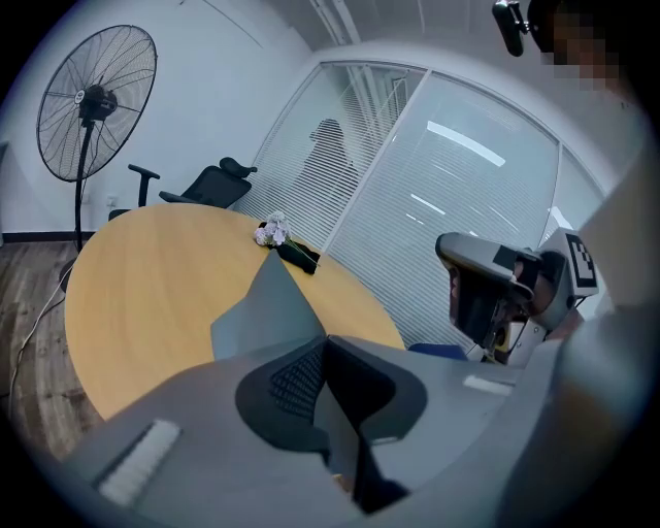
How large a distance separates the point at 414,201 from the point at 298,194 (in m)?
0.783

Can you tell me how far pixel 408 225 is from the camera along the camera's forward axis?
2.600ft

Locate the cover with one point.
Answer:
[267, 309]

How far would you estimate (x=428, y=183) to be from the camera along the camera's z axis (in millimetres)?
729

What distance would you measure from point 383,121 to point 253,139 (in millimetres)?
1166

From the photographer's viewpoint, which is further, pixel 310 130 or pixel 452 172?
pixel 310 130

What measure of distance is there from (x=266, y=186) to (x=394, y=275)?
1.233 m

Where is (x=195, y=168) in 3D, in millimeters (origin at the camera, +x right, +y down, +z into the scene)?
(-1158, -812, 1020)

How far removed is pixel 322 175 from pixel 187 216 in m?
0.859

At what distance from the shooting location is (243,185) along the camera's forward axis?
3.318 feet

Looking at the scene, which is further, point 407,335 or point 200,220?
point 407,335

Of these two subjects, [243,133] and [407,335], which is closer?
[407,335]

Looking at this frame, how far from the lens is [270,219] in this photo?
56.8 cm

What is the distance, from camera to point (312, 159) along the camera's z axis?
3.395 ft

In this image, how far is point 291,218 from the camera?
112.3 cm

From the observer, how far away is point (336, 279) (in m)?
0.686

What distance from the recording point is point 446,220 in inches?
27.68

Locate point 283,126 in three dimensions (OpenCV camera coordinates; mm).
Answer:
(-395, -1253, 1164)
